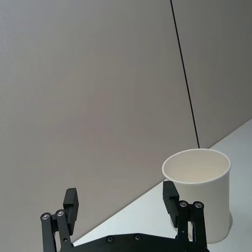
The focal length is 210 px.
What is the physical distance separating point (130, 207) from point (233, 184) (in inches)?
7.57

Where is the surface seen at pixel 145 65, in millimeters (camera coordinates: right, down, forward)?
(36, -117, 397)

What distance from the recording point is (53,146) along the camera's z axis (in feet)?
1.046

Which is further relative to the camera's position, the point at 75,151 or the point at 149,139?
the point at 149,139

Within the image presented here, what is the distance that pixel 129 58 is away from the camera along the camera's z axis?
14.77 inches

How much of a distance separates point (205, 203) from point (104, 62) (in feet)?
0.851

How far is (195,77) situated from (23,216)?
435 millimetres

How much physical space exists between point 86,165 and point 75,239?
5.21 inches

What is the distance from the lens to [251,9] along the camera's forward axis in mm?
554

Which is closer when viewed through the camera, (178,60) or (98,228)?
(98,228)

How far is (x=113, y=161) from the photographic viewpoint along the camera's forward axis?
0.384 m

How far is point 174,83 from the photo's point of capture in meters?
0.446

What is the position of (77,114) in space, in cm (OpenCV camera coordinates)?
(-8.0, -1.8, 33.4)

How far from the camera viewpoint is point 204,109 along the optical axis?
509 millimetres

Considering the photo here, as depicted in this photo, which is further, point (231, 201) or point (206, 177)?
point (231, 201)

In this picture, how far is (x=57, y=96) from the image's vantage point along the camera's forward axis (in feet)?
1.022

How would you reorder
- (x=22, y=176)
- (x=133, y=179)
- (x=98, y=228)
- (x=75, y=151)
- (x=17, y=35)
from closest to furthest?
(x=17, y=35), (x=22, y=176), (x=75, y=151), (x=98, y=228), (x=133, y=179)

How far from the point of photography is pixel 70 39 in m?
0.311

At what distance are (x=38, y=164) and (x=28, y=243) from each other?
0.411 ft

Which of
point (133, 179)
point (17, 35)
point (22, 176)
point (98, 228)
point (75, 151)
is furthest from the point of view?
point (133, 179)

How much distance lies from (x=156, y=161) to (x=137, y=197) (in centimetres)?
8.3

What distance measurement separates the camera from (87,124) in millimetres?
346

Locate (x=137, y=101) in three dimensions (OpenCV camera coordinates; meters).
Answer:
(0.021, -0.048, 0.398)
